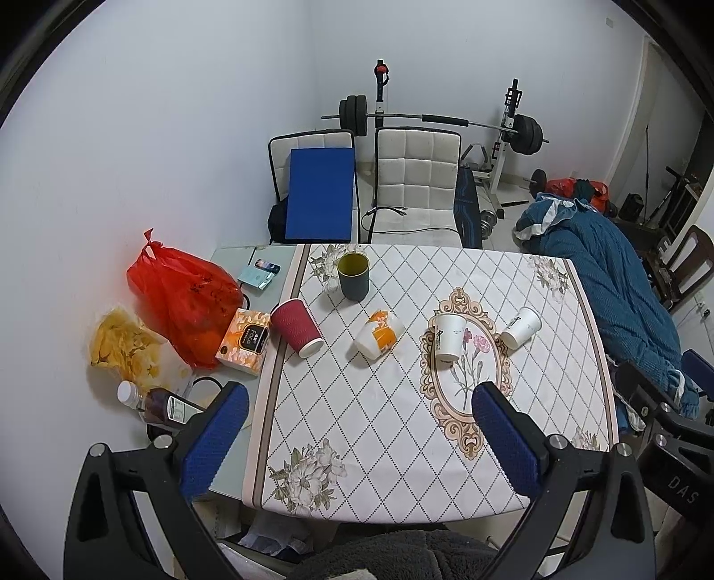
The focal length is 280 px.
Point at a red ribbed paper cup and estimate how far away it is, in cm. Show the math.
Position in the image: (296, 326)
Edges: (281, 303), (311, 355)
Apparent span = √((311 − 281)² + (355 − 303)²) = 60 px
Physical span ≈ 12.4 cm
Distance = focal length × physical span ÷ apparent span = 280 × 12.4 ÷ 60 = 57.9 cm
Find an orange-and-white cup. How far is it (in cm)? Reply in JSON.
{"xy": [379, 334], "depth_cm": 53.4}
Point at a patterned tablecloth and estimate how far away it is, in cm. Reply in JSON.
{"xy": [379, 424], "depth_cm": 49.7}
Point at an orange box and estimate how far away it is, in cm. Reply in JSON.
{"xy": [243, 341], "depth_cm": 55.4}
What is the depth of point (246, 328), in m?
0.57
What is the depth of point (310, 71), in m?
1.36
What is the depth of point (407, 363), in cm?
56.6
